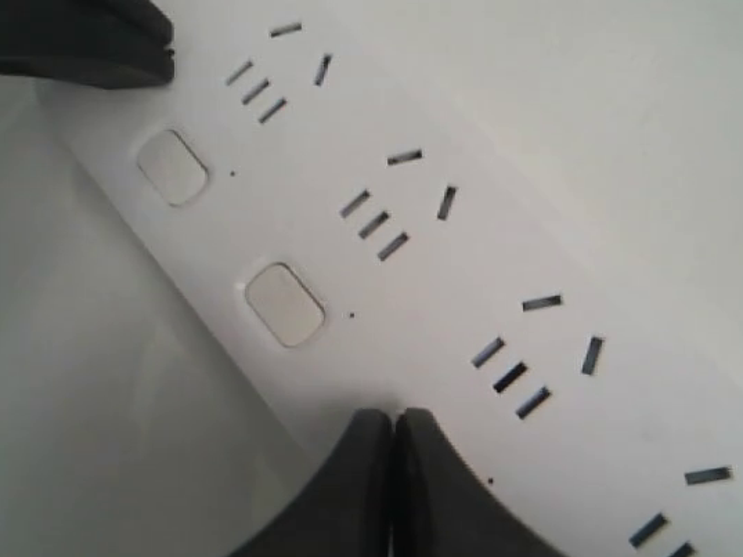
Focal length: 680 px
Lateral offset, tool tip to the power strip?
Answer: 0.009 m to the left
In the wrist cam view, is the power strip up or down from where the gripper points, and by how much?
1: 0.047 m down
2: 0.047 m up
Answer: 2: 0.047 m up
